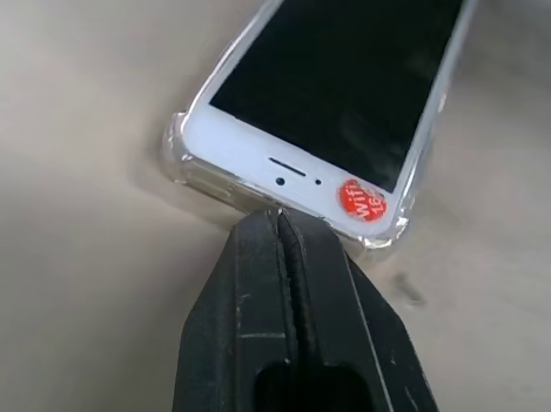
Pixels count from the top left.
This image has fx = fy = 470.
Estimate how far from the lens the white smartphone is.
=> Around 12.1 centimeters
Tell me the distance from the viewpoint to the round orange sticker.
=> Around 10.9 centimeters
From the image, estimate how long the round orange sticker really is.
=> Around 1.1 centimeters
